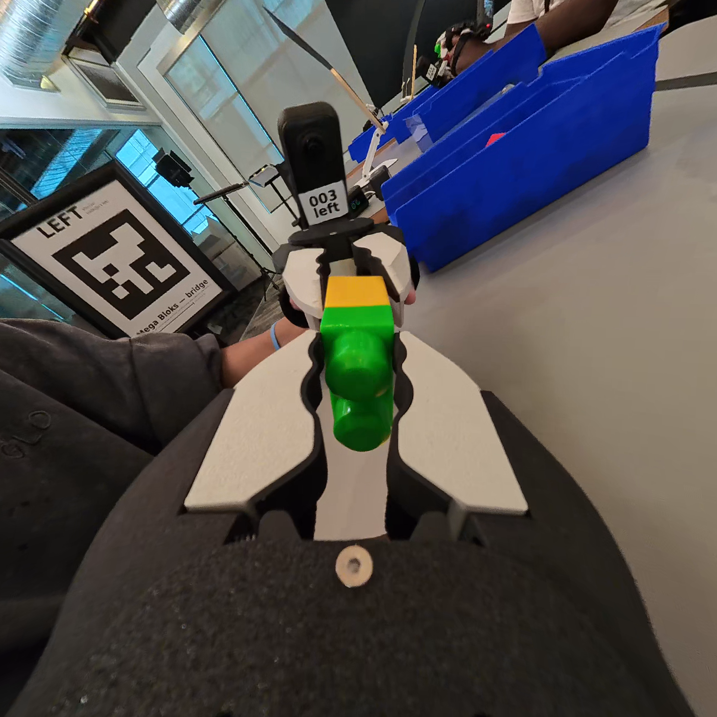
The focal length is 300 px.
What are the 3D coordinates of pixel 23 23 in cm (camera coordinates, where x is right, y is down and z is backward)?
(-249.0, -248.7, -223.5)

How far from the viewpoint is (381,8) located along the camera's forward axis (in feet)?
8.990

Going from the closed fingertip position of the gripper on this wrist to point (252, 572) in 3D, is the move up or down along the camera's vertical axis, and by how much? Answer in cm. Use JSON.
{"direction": "down", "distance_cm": 4.4}

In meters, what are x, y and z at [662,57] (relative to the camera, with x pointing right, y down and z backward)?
(0.475, -0.470, -0.470)

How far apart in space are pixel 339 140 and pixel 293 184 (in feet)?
0.160

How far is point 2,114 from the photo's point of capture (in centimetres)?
230.9

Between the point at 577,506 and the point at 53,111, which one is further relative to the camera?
the point at 53,111

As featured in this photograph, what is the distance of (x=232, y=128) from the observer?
4253mm

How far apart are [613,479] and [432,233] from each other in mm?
318

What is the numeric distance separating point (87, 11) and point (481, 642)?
5.210 metres

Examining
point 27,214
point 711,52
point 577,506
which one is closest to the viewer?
point 577,506

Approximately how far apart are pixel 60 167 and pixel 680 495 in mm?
5658

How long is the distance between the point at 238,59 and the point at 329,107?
5.314 m

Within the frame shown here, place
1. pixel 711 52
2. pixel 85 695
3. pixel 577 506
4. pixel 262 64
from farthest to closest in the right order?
pixel 262 64 → pixel 711 52 → pixel 577 506 → pixel 85 695

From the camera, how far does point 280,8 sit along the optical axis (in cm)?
355.3

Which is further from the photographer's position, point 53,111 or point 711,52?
point 53,111

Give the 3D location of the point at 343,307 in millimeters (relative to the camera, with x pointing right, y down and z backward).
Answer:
(-7, -23, -136)

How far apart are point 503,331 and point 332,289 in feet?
0.611

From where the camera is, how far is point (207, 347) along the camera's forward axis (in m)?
0.451

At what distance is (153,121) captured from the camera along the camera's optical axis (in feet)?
12.687

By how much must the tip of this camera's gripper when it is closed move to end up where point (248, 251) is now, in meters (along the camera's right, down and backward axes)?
(-1.565, -1.513, -4.154)

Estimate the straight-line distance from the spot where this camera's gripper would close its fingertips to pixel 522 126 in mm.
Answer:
332

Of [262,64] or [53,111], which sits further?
[262,64]

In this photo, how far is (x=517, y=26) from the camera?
109.2cm

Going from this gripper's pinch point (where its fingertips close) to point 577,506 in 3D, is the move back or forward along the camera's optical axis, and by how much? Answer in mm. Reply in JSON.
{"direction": "back", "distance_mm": 81}

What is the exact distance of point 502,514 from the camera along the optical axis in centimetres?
6.1

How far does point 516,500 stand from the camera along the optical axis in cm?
6.3
